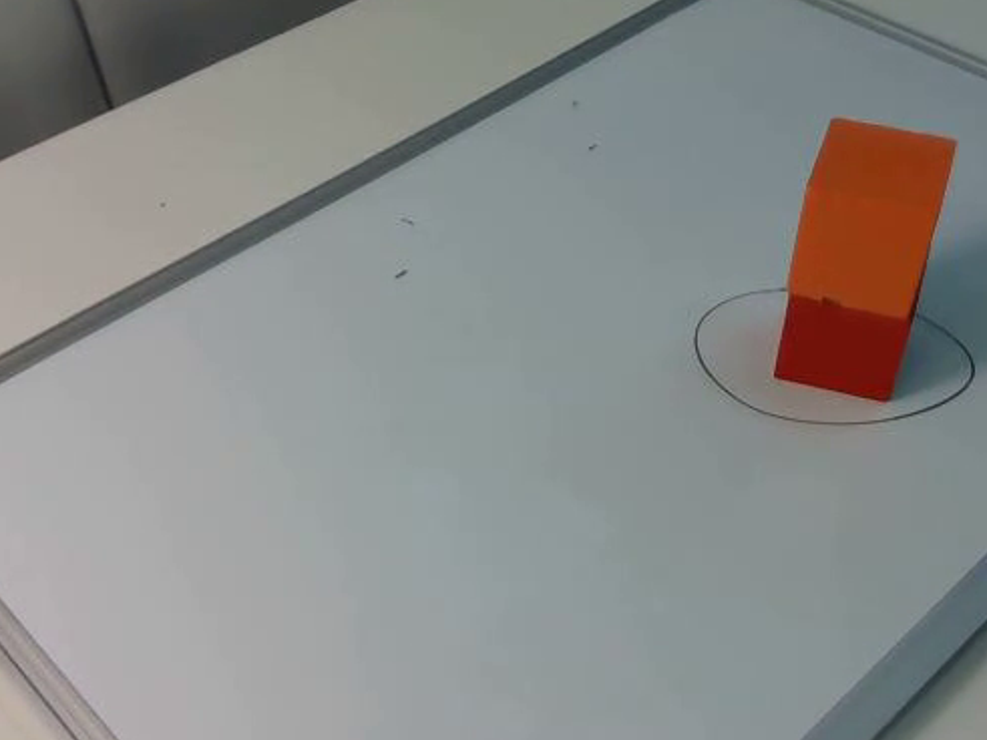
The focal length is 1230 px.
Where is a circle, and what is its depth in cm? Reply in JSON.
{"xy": [736, 336], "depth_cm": 56.0}
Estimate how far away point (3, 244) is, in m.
0.633
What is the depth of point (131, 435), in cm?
53.4
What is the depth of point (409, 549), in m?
0.486
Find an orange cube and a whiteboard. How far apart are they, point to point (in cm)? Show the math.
Orange cube: pixel (879, 177), depth ≈ 46.4 cm
Whiteboard: pixel (401, 499), depth ≈ 50.4 cm
Gap across the image ≈ 22.1 cm
Depth gap = 50.4 - 46.4 = 4.0 cm
Straight-line distance = √(gap across the image² + depth gap²) = √(22.1² + 4.0²) = 22.5 cm
